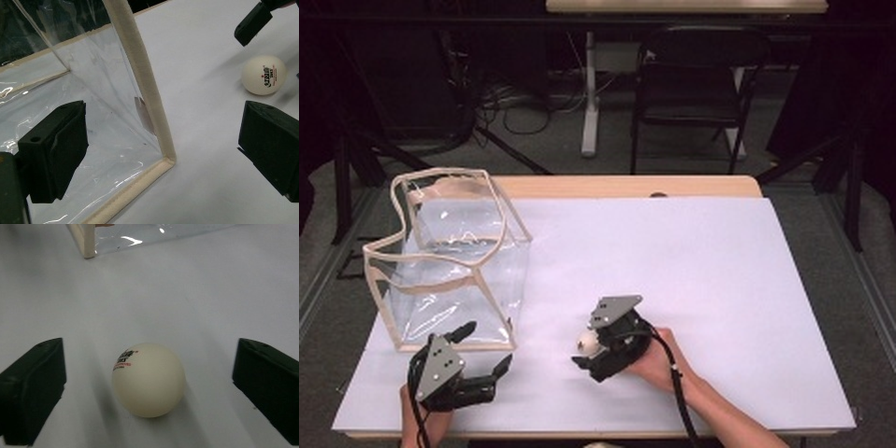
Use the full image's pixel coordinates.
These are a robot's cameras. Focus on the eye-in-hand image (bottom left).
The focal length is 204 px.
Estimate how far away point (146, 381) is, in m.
0.094
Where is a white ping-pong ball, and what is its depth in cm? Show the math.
Position in the image: (148, 379)
Endpoints: (149, 343), (149, 417)
Size in pixels = 417 − 343 = 74 px
Real size ≈ 3.7 cm
Distance = focal length × real size ÷ size in pixels = 204 × 3.7 ÷ 74 = 10.2 cm
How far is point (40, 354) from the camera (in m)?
0.073
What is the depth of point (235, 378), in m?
0.094
